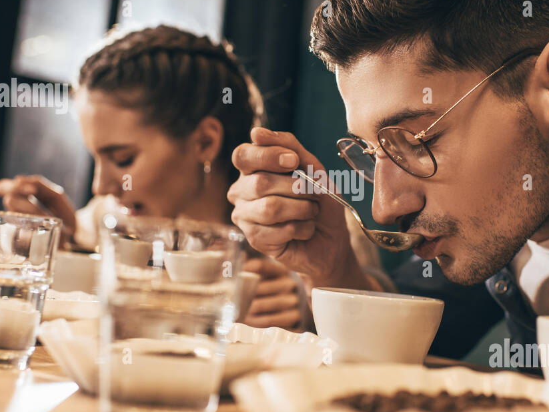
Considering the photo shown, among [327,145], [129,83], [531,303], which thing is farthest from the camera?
[327,145]

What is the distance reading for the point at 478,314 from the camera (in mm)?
1649

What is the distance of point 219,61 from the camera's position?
228 centimetres

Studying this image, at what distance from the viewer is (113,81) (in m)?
2.19

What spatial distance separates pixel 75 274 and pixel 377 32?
2.18 feet

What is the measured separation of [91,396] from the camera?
0.55 meters

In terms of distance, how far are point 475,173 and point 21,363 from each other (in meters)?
0.78

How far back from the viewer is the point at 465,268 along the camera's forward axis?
1199 millimetres

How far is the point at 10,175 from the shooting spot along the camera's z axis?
4160 mm

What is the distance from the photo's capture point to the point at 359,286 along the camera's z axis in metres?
1.48

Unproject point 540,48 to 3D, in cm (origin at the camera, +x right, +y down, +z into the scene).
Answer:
(47, -28, 118)

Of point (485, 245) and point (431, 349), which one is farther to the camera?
point (431, 349)

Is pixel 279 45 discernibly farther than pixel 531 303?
Yes

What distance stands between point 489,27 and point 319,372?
2.98ft

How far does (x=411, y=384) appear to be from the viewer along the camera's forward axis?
0.49 metres

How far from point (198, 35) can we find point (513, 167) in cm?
145

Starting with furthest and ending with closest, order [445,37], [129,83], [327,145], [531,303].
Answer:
[327,145]
[129,83]
[531,303]
[445,37]

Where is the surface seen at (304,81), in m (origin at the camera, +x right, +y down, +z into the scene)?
(0.21, -0.85, 4.72)

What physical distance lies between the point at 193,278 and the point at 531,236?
98 centimetres

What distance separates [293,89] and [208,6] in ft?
2.92

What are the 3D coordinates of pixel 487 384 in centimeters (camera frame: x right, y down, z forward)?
(16, 14, 52)

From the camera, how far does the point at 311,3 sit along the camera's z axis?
4.73m

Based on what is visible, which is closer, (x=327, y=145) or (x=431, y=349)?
(x=431, y=349)
